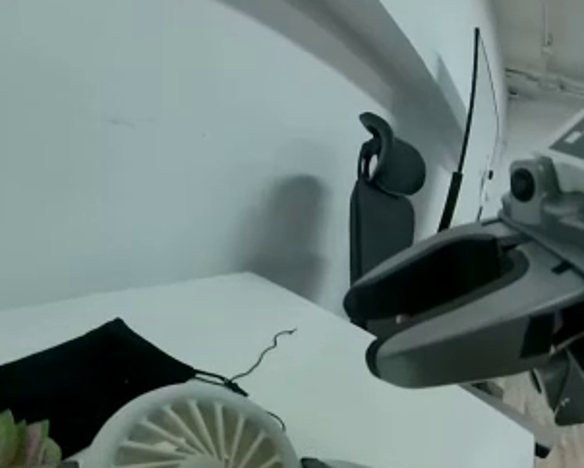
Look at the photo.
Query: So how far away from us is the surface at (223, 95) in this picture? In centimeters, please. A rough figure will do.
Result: 61 centimeters
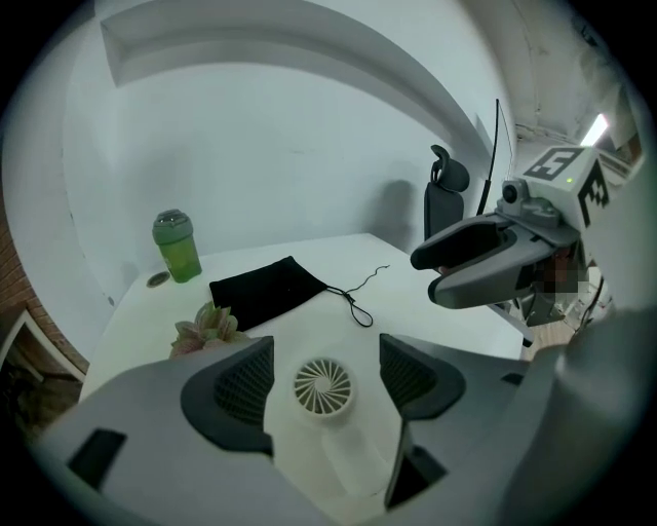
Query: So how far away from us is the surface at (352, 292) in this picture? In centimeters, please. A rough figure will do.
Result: 31 centimeters
